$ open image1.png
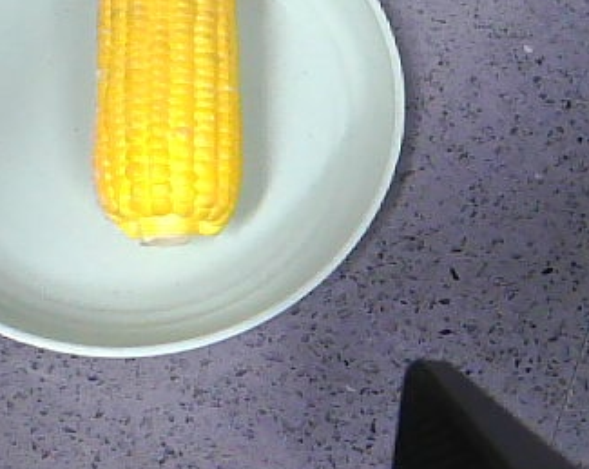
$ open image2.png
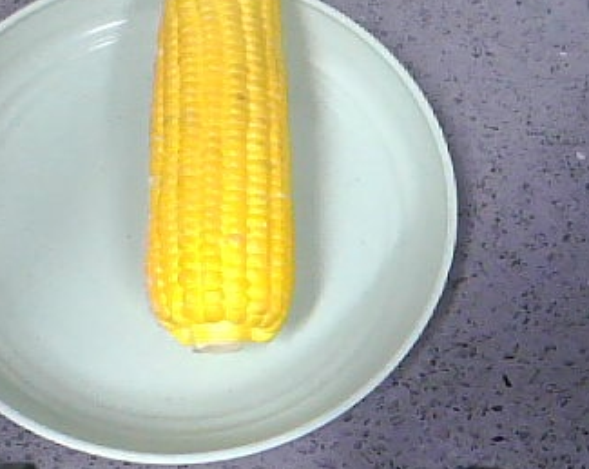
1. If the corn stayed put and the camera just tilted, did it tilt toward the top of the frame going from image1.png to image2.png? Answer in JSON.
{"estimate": "yes"}
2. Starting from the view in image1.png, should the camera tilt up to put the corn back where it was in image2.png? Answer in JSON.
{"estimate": "yes"}
